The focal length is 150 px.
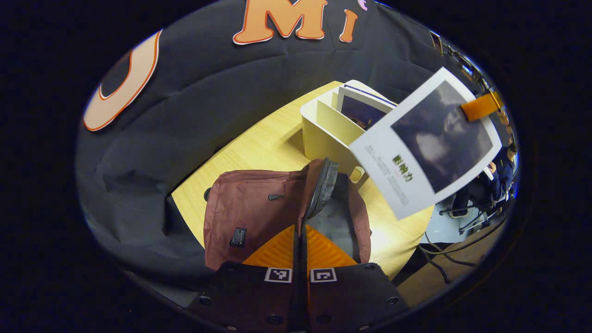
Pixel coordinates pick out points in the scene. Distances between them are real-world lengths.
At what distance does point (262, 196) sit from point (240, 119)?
1.048 ft

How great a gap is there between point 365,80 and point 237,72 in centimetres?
120.7

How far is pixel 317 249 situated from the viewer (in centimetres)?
9.8

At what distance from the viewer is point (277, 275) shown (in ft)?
0.204

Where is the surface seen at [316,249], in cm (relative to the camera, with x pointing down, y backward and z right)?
(6.9, -9.8, 1.7)

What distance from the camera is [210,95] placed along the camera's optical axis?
0.941ft

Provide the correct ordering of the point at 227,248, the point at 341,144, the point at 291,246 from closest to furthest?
1. the point at 291,246
2. the point at 227,248
3. the point at 341,144

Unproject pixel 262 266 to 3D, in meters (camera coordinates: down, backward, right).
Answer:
(0.072, -0.077, -0.021)

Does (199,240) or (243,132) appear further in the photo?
(243,132)

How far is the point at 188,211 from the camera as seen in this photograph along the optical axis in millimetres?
374

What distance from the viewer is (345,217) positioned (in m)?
0.315

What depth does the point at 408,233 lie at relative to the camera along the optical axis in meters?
0.314

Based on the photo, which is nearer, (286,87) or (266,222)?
(266,222)

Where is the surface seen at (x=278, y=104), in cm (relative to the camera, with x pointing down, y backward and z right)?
(-32.6, -58.6, -6.9)

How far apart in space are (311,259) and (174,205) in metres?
0.540

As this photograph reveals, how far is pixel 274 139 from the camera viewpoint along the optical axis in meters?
0.536

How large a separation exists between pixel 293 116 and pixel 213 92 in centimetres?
38.2

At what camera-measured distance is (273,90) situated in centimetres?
47.5

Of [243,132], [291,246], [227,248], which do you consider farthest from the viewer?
[243,132]

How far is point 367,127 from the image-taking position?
361mm

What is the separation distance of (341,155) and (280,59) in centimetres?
39.8

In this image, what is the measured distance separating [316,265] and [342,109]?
1.385 feet

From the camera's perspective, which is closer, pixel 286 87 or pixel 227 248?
pixel 227 248
